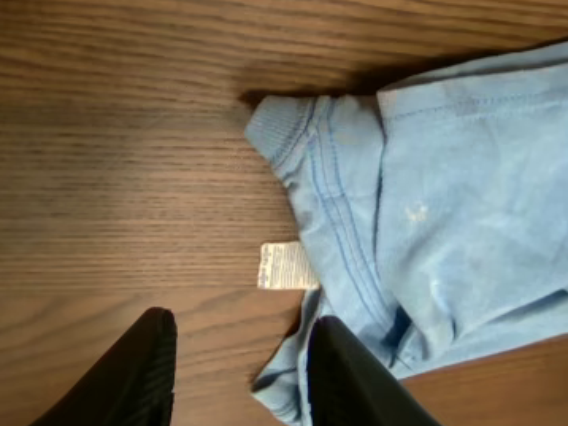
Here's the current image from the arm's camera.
**Question:** Say whether the blue fabric at (521, 197) is less than 9in from the pincer tips. (yes/no)
**Answer:** Yes

**Question:** Is the small white label at (284, 269) right of the gripper or left of it?
**Answer:** right

**Question:** Along the viewing direction, how far away is the small white label at (284, 269) (inches)?
**Answer:** 9.3

